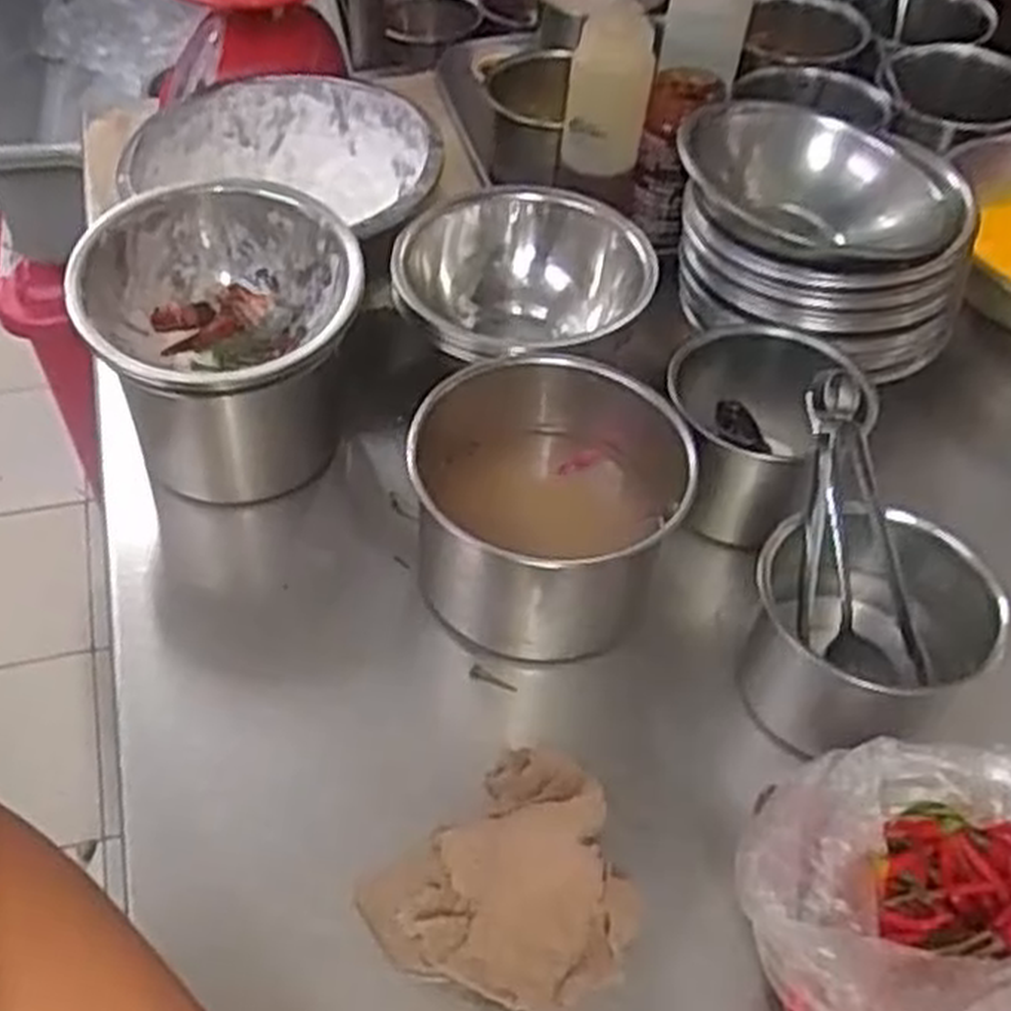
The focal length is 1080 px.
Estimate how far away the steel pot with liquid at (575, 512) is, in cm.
63.2
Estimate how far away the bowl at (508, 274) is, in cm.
75.9
